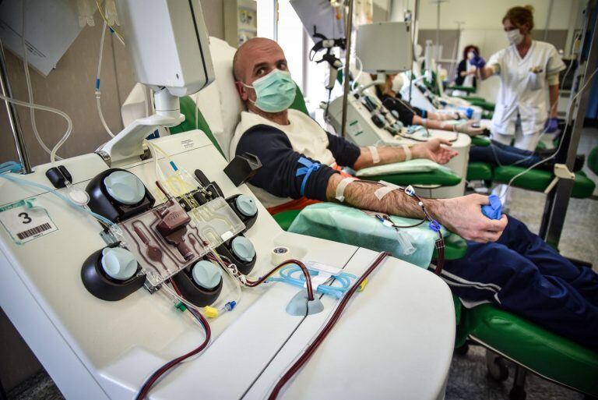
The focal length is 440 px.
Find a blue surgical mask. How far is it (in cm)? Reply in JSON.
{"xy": [273, 91], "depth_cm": 117.6}
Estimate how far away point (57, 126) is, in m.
1.009
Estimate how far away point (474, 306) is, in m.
0.901
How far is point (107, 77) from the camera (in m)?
1.103
